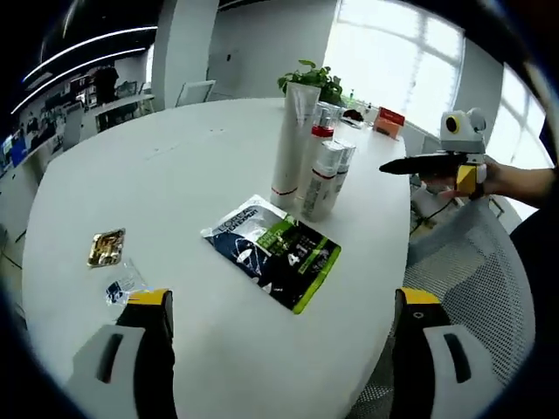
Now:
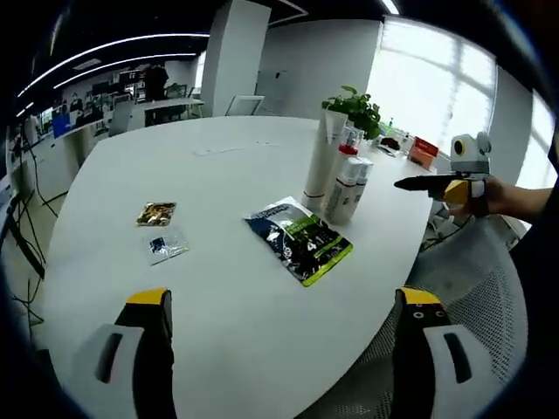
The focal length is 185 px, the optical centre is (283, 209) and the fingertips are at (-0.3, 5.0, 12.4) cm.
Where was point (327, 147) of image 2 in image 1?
[297, 130]
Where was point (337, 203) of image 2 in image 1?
[316, 199]
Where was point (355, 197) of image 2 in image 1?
[335, 188]
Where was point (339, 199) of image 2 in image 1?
[318, 194]
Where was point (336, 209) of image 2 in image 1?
[315, 205]
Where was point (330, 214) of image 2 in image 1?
[308, 212]
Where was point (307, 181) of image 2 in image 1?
[275, 174]
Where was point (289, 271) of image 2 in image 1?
[273, 299]
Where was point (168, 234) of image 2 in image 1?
[122, 275]
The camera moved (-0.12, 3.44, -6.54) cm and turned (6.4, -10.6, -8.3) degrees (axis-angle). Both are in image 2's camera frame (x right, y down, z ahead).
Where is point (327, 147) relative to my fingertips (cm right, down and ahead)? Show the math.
In image 1: (297, 130)
Lens distortion: too large to triangulate
Depth by eye ≈ 28.4 cm
Right of the camera ≈ 7.1 cm
Down from the camera ≈ -10.1 cm
Offset = (right, down, depth) - fingertips = (7.1, -10.1, 28.4) - (-0.3, 5.0, 12.4) = (7.4, -15.1, 16.0) cm
Between the fingers? no
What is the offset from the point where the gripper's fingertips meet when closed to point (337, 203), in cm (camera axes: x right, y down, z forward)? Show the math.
In image 1: (316, 199)
Lens distortion: small
Without the rotation = (316, 199) rotated by (-6.4, 10.6, 8.3) degrees = (353, 227)
Shift in y = 227 - 203 = 24 px
Pixels from centre = 227 - 209 = 18 px
Depth = (focal length · move down - pixels from centre · move ahead) / shift = (185 · 3.44 - 18 · (-6.54)) / 24 = (636.4 - (-117.72)) / 24 = 754.12 / 24 = 31.4 cm
Right of the camera ≈ 9.4 cm
Down from the camera ≈ -0.9 cm
Offset = (right, down, depth) - fingertips = (9.4, -0.9, 31.4) - (-0.3, 5.0, 12.4) = (9.7, -5.9, 19.0) cm
Between the fingers? no
